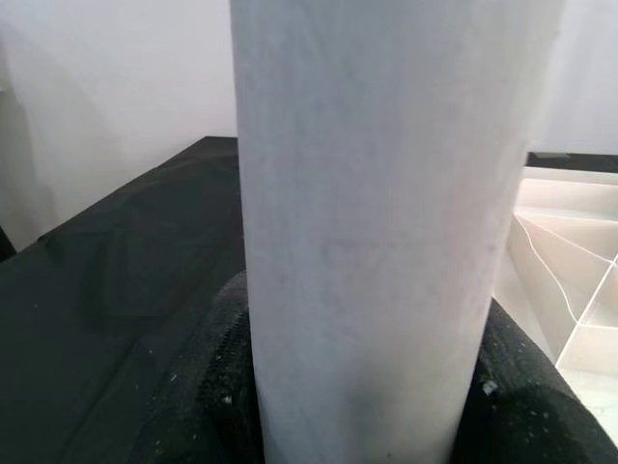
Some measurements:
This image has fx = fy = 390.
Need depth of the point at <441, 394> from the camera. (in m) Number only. 0.058
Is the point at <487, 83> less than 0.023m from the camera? no
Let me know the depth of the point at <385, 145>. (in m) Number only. 0.049
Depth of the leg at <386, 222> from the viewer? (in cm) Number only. 5.1
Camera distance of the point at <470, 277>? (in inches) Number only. 2.1
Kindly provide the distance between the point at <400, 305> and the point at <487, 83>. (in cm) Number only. 3.0
